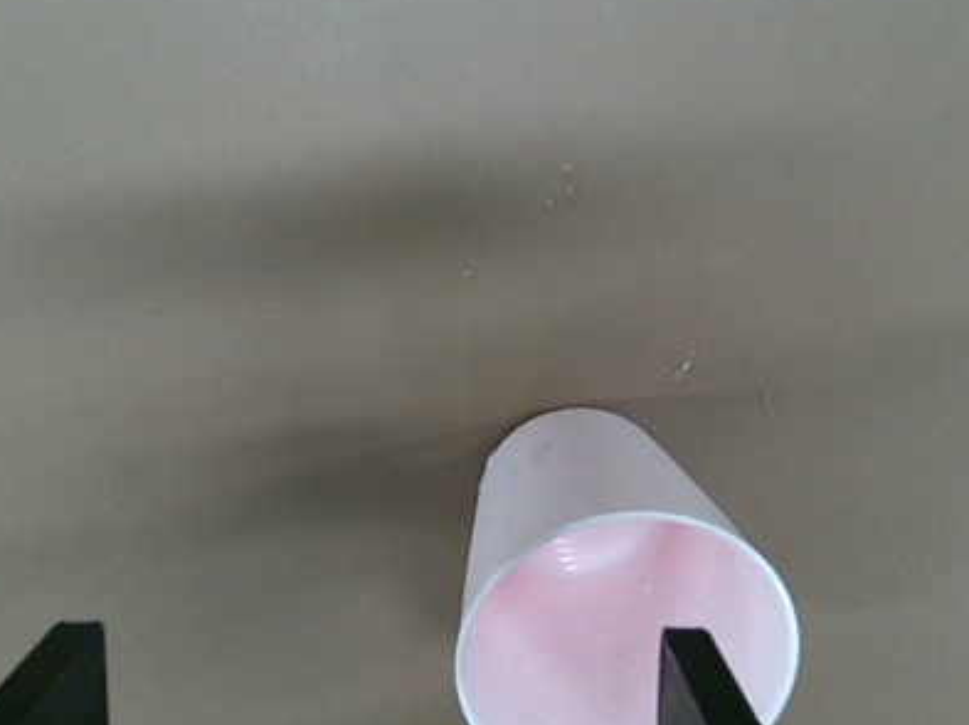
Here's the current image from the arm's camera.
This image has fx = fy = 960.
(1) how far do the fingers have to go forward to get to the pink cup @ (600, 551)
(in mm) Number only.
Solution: 123
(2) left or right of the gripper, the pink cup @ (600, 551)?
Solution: right
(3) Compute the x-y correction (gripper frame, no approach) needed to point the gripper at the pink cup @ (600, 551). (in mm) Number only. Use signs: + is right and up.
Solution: (57, -28)
